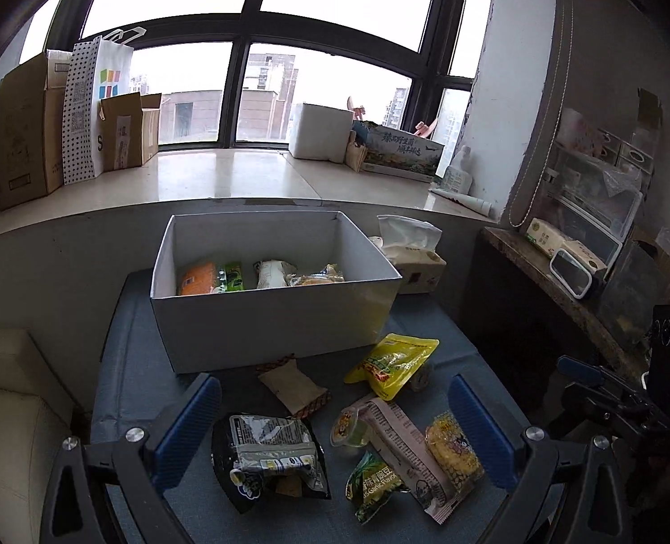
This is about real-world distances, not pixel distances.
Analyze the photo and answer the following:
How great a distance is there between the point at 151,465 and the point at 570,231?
1.011 m

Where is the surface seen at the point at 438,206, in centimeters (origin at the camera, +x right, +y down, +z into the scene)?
(26.5, -17.2, 66.2)

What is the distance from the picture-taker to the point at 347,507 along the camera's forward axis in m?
0.194

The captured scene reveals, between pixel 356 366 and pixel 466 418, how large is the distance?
0.902ft

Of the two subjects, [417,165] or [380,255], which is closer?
[380,255]

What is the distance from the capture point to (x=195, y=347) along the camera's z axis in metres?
0.269

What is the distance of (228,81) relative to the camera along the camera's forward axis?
70.9cm

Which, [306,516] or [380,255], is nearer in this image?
[306,516]

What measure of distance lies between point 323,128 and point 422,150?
33.6 cm

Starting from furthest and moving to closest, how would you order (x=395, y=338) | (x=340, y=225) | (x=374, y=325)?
(x=340, y=225) → (x=395, y=338) → (x=374, y=325)

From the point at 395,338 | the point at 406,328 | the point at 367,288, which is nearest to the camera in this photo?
the point at 367,288

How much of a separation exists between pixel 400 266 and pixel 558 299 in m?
0.392

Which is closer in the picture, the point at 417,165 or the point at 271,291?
the point at 271,291

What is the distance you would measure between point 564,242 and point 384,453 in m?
0.703

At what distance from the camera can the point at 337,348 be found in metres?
0.366

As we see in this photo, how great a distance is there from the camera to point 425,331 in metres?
0.441

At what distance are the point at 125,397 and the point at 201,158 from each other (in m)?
0.665

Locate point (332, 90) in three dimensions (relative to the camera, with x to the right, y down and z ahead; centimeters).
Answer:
(-1.1, -68.8, 87.5)

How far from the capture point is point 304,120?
0.728 meters

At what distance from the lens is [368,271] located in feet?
1.327

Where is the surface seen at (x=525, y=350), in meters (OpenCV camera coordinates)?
(0.957, 0.374, 1.103)

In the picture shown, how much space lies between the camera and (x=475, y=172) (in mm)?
772

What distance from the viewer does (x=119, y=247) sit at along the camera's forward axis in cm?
38.5
